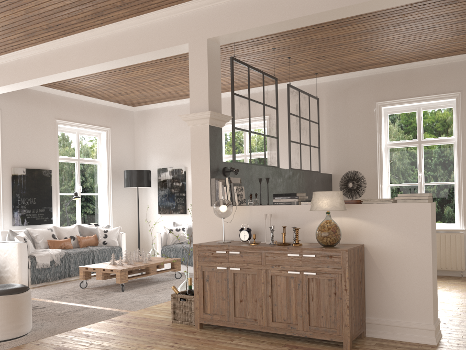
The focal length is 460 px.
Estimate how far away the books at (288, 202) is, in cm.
424.3
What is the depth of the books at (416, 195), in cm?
371.5
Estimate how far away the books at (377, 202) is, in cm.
384.2
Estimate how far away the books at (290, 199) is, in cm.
424.1
